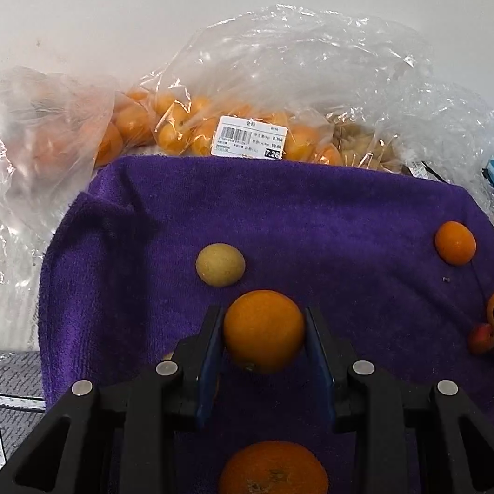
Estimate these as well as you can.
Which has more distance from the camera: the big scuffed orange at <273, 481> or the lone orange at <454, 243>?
the lone orange
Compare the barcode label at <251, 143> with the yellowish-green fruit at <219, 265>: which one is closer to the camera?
the yellowish-green fruit
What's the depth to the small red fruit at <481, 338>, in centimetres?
14.9 centimetres
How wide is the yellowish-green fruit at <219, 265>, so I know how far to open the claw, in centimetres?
2.6 centimetres
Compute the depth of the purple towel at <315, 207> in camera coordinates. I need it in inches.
8.1 inches
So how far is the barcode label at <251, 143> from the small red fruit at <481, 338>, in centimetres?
23.0 centimetres
